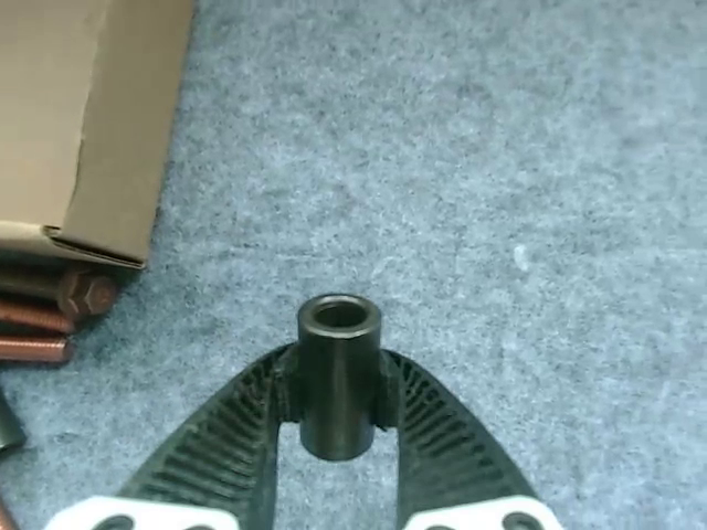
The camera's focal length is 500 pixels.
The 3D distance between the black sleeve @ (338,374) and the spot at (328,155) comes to ten centimetres.
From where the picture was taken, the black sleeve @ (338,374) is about eleven centimetres away.
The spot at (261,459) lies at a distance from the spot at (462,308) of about ten centimetres.
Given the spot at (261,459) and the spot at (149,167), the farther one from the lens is the spot at (149,167).
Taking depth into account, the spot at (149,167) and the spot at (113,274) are four centimetres apart.
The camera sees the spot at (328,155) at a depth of eighteen centimetres.
